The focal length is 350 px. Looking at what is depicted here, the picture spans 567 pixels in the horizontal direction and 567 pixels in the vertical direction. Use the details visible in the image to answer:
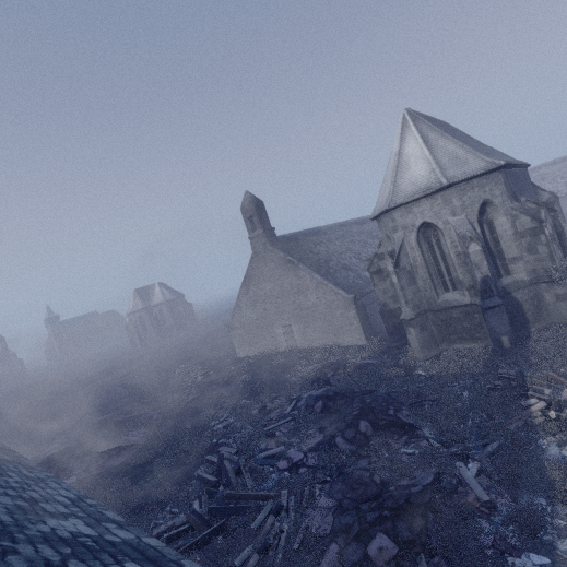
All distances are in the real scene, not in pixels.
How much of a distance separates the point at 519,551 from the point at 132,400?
1126 inches

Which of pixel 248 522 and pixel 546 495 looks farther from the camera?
pixel 248 522

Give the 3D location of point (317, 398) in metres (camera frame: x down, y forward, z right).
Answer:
(4.96, 15.48, 1.45)

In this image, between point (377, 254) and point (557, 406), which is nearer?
point (557, 406)

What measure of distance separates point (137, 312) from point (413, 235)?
224 feet

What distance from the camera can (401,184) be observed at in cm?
1690

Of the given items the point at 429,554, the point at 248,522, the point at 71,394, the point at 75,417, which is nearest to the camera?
the point at 429,554

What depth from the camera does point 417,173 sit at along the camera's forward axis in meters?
16.4

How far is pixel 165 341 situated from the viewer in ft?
227

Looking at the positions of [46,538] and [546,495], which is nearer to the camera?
[46,538]

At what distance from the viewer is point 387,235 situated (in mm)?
18618

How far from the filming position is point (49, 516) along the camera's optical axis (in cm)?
587

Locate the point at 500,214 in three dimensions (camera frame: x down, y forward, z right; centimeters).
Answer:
(-309, 1564, 965)

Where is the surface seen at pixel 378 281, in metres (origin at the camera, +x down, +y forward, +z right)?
(-0.16, 19.98, 5.36)

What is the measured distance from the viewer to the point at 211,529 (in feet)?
31.3

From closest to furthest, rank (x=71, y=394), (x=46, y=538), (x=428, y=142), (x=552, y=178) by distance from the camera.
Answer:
1. (x=46, y=538)
2. (x=428, y=142)
3. (x=71, y=394)
4. (x=552, y=178)

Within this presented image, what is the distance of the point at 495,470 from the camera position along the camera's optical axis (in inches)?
345

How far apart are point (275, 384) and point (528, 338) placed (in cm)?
1303

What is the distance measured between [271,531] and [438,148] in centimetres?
1652

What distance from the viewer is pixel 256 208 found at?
89.2 ft

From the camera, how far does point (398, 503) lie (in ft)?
26.5

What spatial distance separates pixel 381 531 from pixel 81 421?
28205 millimetres

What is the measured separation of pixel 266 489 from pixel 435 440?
17.7 feet
